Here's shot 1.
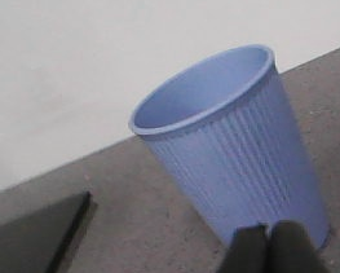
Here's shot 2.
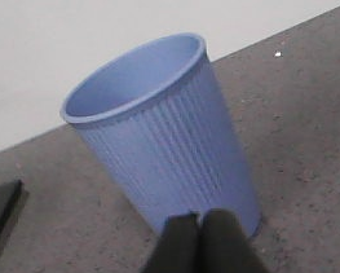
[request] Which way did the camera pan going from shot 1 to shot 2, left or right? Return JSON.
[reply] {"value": "right"}
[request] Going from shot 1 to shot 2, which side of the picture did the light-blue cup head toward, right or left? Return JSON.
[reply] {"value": "left"}
